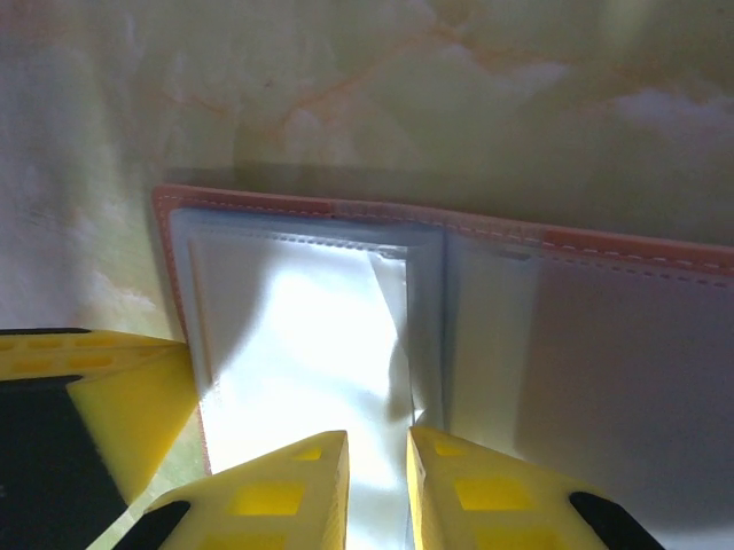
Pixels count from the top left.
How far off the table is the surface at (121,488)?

roughly 3.8 centimeters

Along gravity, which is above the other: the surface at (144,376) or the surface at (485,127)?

the surface at (144,376)

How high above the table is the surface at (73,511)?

roughly 4.7 centimeters

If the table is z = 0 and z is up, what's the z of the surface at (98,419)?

roughly 3.8 centimeters

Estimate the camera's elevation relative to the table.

roughly 8.1 centimeters

